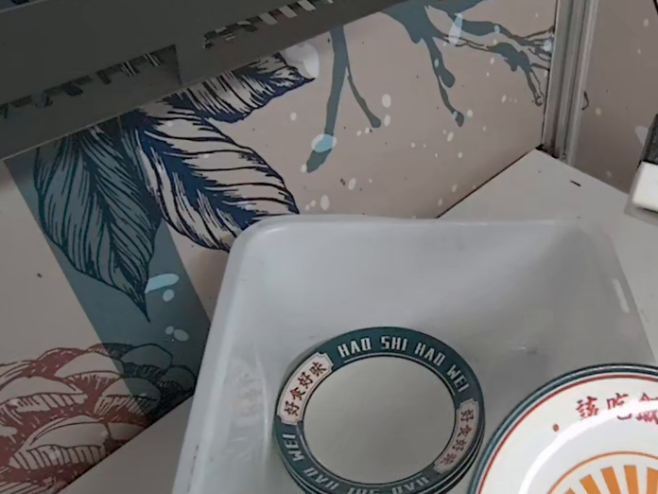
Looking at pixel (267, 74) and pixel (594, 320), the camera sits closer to pixel (594, 320).
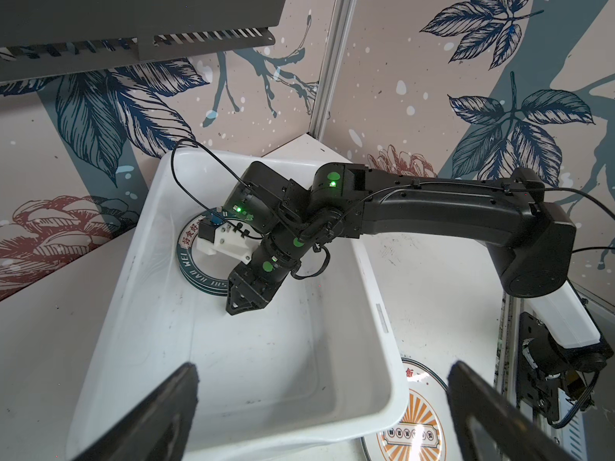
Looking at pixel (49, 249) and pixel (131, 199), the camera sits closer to pixel (49, 249).
